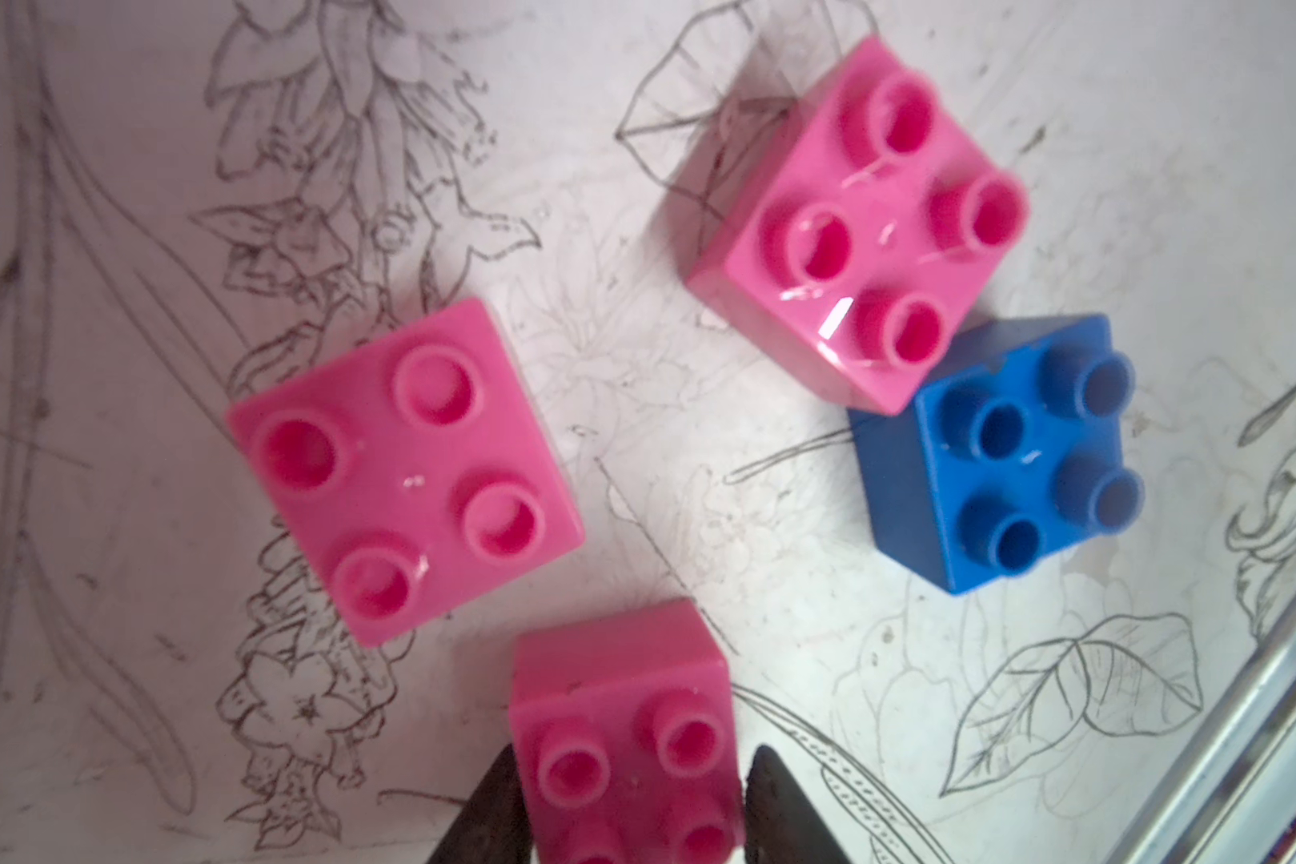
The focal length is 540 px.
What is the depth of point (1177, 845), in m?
0.131
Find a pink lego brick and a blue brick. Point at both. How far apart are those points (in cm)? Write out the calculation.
Pink lego brick: at (399, 455), depth ~ 6.3 cm
Blue brick: at (997, 478), depth ~ 8.0 cm
Gap in the image plane ~ 8.1 cm
Depth gap = 8.0 - 6.3 = 1.7 cm
Total distance = sqrt(gap in the image plane**2 + depth gap**2) = sqrt(8.1**2 + 1.7**2) = 8.3 cm
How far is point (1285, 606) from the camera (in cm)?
12.2
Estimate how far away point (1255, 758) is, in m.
0.128
